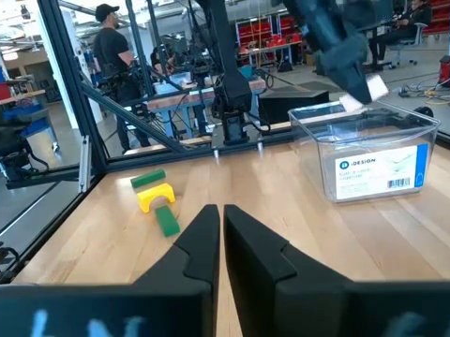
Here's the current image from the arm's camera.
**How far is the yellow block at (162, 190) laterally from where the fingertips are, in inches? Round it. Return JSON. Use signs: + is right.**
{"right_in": -3}

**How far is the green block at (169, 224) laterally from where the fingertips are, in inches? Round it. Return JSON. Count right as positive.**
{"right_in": -2}

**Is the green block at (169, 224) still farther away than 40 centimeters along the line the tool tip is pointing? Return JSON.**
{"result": false}

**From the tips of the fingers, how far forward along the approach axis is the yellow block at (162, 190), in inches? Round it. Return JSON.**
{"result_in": 16}

